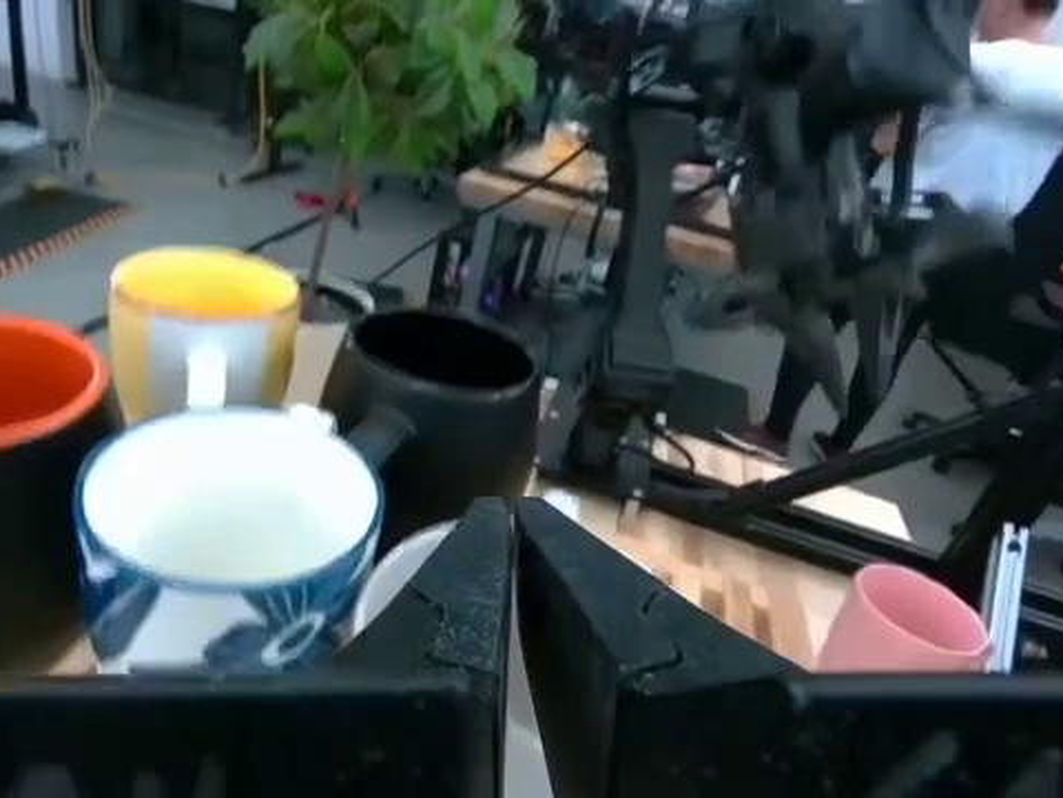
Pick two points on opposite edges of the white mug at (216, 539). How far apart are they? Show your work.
Real size ≈ 7.7 cm
Edge pixels: (79, 543), (378, 536)
Apparent size = √((378 − 79)² + (543 − 536)²) = 299 px
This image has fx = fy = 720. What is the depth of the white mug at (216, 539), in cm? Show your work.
Distance = focal length × real size / apparent size = 720 × 7.7 / 299 = 18.5 cm
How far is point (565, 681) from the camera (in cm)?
7.7
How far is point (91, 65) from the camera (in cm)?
482.6
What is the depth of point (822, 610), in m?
0.655
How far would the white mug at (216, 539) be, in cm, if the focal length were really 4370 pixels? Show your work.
Distance = focal length × real size / apparent size = 4370 × 7.7 / 299 = 112.5 cm
